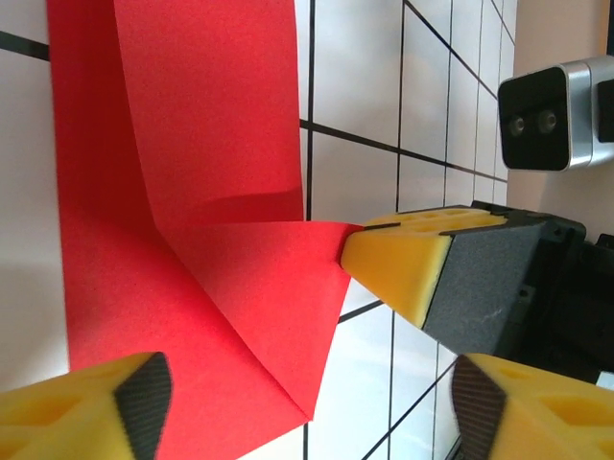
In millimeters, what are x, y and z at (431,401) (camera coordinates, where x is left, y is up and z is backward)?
(-115, -154, -344)

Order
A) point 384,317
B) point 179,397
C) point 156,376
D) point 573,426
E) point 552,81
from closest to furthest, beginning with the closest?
point 573,426 → point 156,376 → point 179,397 → point 552,81 → point 384,317

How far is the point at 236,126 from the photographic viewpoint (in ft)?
0.469

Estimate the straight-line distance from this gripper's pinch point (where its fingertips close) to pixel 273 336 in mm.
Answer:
63

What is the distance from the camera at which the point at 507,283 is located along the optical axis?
13.9 cm

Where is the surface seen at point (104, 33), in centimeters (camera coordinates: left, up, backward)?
(5.5, 5.5, -10.3)

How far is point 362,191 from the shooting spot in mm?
222

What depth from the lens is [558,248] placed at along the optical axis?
144 mm

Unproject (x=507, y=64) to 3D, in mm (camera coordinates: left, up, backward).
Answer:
(-281, 233, -523)

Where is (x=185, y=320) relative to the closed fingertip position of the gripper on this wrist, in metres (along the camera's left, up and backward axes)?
(0.042, 0.004, -0.036)

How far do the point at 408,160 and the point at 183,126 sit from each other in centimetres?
18.6

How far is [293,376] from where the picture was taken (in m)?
0.167

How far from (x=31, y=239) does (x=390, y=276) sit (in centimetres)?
11.1

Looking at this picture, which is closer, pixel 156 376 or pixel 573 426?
pixel 573 426

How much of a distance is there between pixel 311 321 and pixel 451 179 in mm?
245

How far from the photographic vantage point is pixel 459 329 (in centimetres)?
13.8

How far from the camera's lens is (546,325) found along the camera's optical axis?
5.75 inches

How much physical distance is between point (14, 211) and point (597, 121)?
0.621 ft

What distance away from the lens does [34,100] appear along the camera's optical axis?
0.092 meters

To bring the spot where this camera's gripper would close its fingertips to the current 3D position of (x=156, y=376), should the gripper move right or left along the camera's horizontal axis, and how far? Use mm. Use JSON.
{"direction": "left", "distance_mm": 36}

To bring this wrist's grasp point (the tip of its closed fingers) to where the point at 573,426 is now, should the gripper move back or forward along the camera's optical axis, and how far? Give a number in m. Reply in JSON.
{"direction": "back", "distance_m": 0.033}

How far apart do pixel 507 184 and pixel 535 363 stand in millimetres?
495

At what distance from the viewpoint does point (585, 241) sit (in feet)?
0.490

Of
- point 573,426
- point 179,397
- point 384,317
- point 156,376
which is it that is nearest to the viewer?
point 573,426

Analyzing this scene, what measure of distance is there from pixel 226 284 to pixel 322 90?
0.106 metres

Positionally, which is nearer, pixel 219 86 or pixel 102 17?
pixel 102 17
